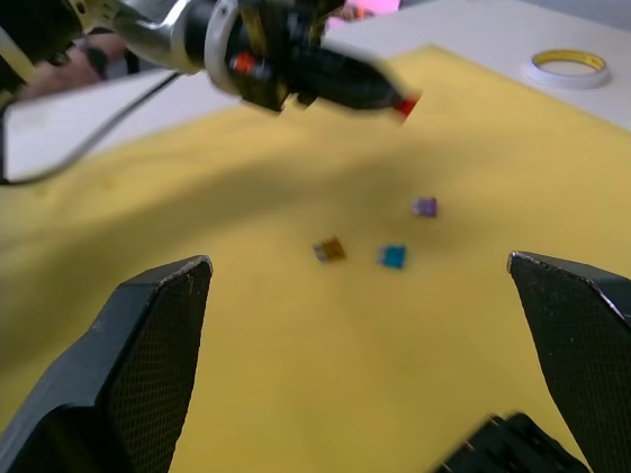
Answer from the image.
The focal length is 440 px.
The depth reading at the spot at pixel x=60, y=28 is twenty-seven centimetres.
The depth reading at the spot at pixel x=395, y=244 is thirty centimetres.
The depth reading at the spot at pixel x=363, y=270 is twenty-nine centimetres.
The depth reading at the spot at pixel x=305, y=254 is thirty centimetres.
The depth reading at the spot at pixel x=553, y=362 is nine centimetres.
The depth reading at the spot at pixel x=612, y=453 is seven centimetres.
